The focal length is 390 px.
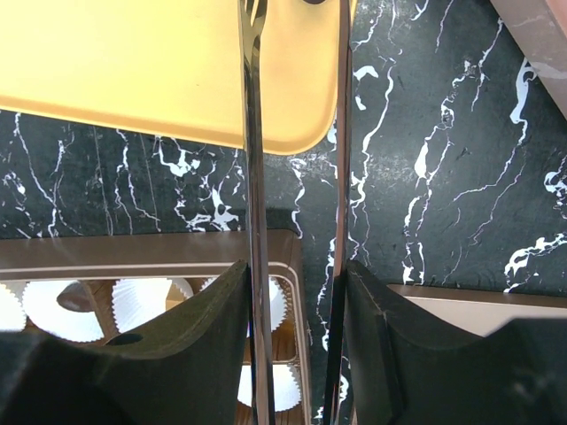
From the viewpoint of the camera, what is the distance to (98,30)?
0.843ft

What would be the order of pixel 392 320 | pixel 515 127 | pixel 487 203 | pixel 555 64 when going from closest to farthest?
pixel 392 320 < pixel 555 64 < pixel 515 127 < pixel 487 203

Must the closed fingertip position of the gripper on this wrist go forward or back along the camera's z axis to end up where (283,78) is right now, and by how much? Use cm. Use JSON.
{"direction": "forward", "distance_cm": 11.1}

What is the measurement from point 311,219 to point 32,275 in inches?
8.32

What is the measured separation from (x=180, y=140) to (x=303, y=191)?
0.10 meters

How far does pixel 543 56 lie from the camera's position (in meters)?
0.23

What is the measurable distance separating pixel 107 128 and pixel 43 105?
43 millimetres

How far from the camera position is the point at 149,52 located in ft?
0.85

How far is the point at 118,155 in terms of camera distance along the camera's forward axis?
29.9 centimetres

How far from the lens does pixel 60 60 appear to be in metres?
0.27

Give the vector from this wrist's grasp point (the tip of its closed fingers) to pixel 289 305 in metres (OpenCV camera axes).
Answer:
(0.000, 0.055, 0.161)

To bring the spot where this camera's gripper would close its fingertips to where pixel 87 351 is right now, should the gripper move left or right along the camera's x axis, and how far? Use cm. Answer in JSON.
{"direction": "left", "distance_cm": 2.6}

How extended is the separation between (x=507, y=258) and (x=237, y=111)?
24.8 centimetres

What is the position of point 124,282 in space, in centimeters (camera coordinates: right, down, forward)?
(-12.8, 5.7, 31.4)

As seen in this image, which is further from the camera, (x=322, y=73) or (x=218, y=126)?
(x=218, y=126)

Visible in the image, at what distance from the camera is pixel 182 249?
30.1 cm

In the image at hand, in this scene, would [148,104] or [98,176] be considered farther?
[98,176]

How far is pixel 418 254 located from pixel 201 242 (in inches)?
7.05

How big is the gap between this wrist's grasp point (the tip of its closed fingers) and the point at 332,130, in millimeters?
152

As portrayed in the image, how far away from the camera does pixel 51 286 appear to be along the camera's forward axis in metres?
0.33

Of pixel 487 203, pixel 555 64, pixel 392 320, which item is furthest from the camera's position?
pixel 487 203

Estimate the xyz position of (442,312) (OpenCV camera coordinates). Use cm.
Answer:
(14.0, 8.8, 33.0)

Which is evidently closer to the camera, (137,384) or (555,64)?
(137,384)

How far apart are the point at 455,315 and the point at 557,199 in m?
0.13

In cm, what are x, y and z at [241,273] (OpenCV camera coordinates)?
(-1.4, 2.0, 13.0)

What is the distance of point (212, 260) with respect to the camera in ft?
0.93

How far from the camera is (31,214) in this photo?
1.082ft
